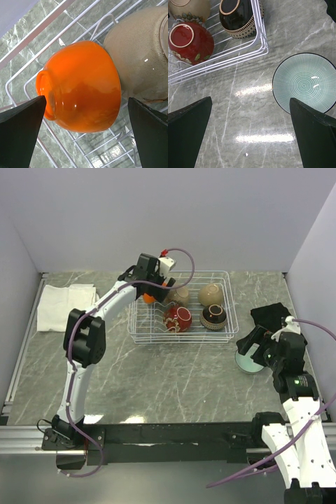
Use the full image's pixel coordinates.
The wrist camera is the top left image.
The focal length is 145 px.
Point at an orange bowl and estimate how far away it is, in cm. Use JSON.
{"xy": [85, 86], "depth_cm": 13.7}
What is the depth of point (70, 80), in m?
0.138
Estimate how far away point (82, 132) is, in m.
0.161
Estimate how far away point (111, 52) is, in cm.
14.9
